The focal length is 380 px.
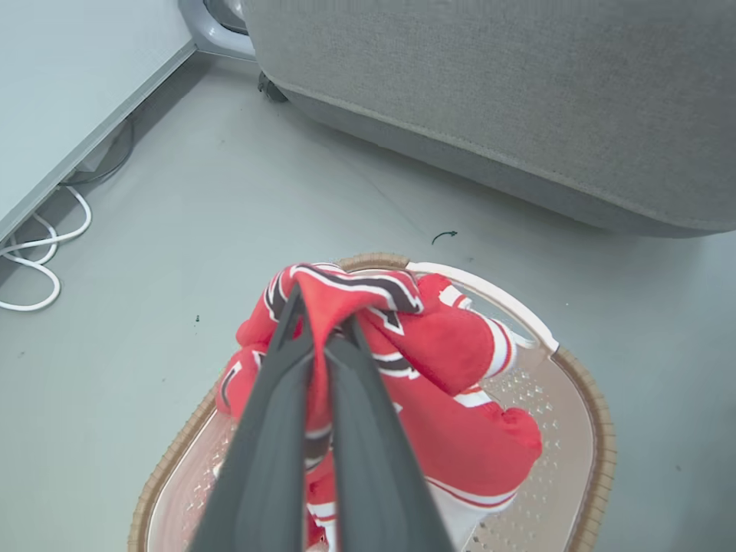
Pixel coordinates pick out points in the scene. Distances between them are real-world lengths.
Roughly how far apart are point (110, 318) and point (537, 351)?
48.9cm

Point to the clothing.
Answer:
[451,353]

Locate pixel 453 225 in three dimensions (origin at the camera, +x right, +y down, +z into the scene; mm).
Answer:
(107, -64, 484)

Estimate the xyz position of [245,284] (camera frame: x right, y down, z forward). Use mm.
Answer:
(-156, 11, 468)

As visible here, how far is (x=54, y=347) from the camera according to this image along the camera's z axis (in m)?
0.443

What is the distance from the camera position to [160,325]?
0.450 m

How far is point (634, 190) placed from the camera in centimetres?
32.4

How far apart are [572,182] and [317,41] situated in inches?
11.06

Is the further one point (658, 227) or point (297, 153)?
point (297, 153)

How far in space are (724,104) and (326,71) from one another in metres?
0.331

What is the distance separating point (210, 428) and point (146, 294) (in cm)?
28.7

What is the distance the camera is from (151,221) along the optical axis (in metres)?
0.522

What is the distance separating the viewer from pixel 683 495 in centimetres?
35.4

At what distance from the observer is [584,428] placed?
0.813ft

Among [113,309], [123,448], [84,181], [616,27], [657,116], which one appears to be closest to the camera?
[616,27]

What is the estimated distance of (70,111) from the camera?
1.522ft

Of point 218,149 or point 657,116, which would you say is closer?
point 657,116

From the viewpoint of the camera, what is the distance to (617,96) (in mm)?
272
